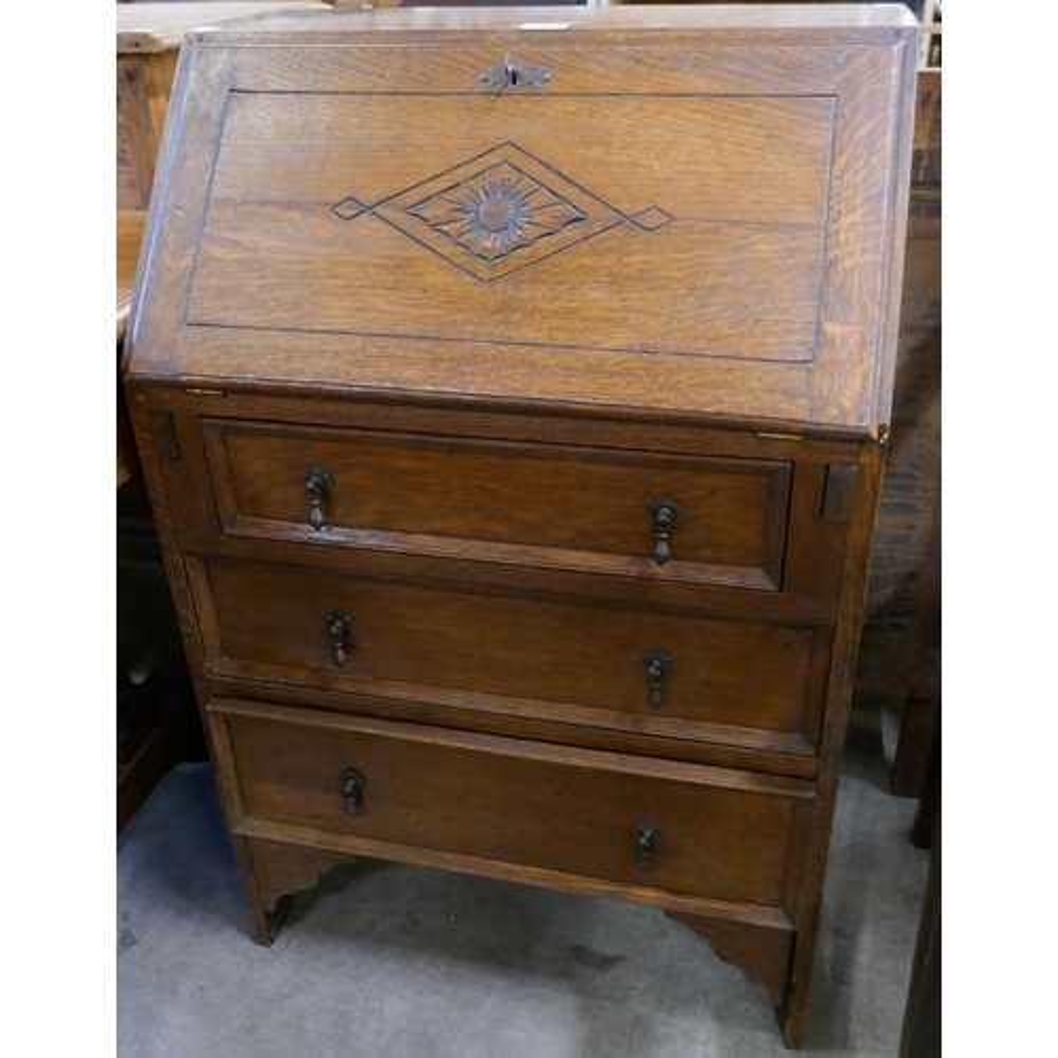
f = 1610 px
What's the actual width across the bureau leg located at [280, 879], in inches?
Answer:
roughly 4.7 in
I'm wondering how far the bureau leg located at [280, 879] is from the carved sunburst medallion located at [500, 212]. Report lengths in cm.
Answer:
roughly 87.8 cm
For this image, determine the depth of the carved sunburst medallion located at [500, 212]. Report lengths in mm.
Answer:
roughly 1605 mm
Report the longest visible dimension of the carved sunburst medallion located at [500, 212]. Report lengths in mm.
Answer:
roughly 337 mm
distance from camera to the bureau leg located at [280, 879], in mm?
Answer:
roughly 1979 mm
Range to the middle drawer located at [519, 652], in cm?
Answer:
roughly 171.1 cm
